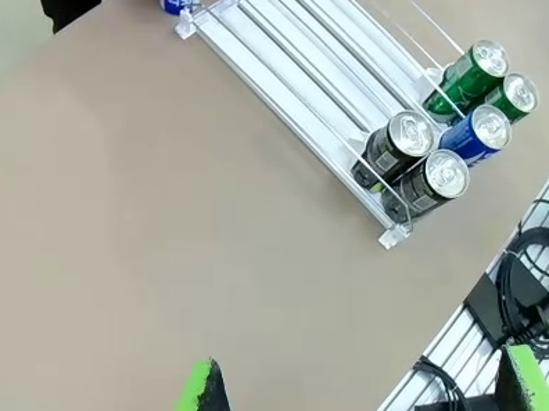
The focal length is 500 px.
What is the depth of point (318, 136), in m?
0.595
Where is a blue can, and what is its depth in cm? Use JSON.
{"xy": [483, 133], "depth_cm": 50.4}
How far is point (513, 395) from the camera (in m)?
0.118
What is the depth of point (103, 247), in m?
0.500
